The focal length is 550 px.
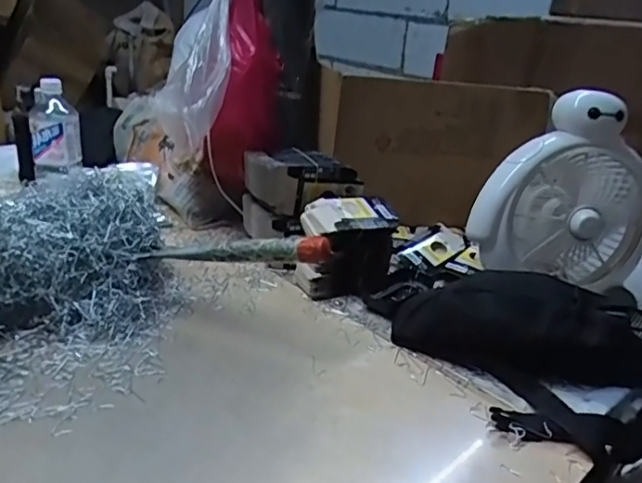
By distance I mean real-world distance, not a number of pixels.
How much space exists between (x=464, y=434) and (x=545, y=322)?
0.513 ft

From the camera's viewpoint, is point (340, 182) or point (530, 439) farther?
point (340, 182)

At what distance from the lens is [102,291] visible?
0.598 metres

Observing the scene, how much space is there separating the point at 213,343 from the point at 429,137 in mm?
453

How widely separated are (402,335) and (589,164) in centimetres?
35.3

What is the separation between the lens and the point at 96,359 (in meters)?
0.550

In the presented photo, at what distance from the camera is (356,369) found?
58.6 cm

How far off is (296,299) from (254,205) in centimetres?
18.2

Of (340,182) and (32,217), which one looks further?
(340,182)

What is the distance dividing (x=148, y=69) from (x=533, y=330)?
2.510 metres

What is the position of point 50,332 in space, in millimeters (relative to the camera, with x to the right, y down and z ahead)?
(-284, 96, 575)

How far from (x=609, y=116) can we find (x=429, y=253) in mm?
297

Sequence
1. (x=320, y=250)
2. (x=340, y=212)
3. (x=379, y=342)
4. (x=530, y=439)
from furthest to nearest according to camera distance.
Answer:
(x=340, y=212)
(x=379, y=342)
(x=320, y=250)
(x=530, y=439)

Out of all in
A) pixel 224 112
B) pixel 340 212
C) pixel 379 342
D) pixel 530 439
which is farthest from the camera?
pixel 224 112

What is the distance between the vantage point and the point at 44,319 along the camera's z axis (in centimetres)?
57.7

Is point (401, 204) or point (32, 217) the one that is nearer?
point (32, 217)

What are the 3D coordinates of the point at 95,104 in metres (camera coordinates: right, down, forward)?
(-1.088, -0.659, 2.637)

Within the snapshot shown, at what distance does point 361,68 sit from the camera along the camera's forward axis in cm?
228.6

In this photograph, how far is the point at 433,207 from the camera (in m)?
0.953

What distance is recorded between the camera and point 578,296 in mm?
595

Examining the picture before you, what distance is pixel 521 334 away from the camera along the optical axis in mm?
587

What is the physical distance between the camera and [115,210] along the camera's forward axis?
0.636 m

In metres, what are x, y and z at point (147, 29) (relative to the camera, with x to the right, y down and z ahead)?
(-0.843, -1.033, 2.670)
